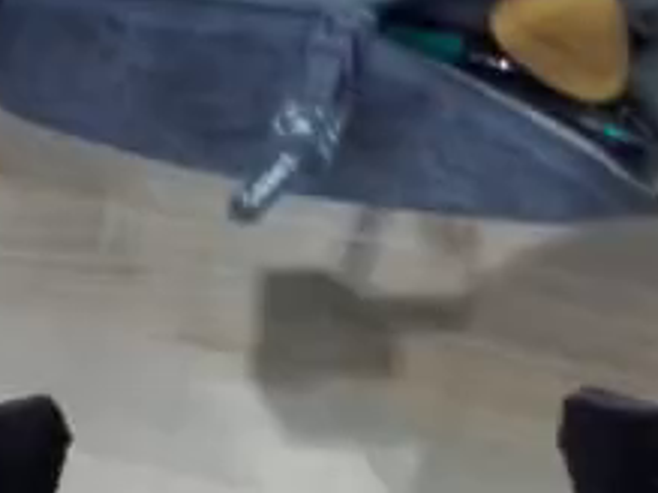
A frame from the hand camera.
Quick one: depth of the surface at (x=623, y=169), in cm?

Approximately 30.4 centimetres.

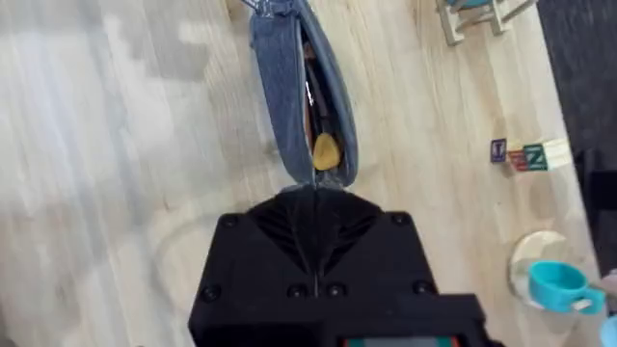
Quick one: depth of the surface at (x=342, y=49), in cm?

Approximately 43.7 centimetres.

